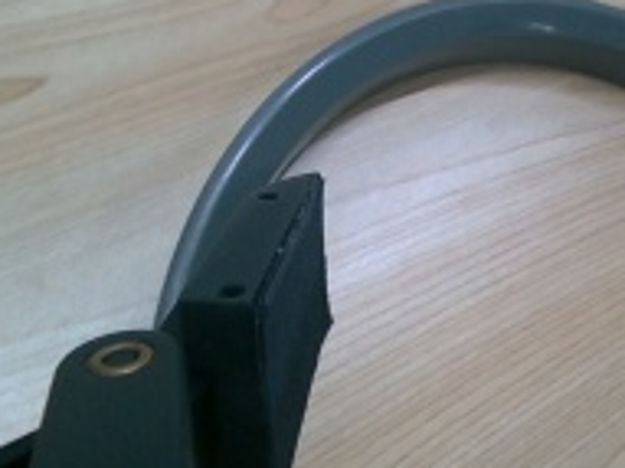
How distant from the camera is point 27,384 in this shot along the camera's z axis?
0.532 feet

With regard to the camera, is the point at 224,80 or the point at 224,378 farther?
the point at 224,80

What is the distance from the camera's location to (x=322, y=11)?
0.216 m

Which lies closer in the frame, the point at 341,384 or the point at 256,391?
the point at 256,391

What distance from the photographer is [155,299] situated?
0.174 m

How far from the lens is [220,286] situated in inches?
2.94

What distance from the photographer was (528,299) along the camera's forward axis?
19.6cm

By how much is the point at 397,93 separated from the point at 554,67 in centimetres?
6.1

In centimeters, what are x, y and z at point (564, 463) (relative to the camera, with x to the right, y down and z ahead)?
(6.6, 6.0, 18.1)

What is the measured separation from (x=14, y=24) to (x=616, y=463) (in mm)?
194

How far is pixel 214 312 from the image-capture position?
0.072m

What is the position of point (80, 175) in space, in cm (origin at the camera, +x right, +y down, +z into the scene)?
(-5.5, -1.4, 18.1)

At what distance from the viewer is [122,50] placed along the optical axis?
196 mm

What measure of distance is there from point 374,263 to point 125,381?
0.126m

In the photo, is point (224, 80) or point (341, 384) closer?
point (341, 384)

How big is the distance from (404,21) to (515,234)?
0.070 m

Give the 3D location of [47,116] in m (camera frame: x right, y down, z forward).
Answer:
(-0.064, -0.029, 0.185)

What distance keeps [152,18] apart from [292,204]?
12.8 cm

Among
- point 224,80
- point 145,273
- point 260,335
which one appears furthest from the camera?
point 224,80

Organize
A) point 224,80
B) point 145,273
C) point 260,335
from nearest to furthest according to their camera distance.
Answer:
point 260,335
point 145,273
point 224,80

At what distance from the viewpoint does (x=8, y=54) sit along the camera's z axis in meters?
0.188

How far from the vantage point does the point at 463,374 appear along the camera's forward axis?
183 millimetres

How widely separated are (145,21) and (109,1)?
0.011m
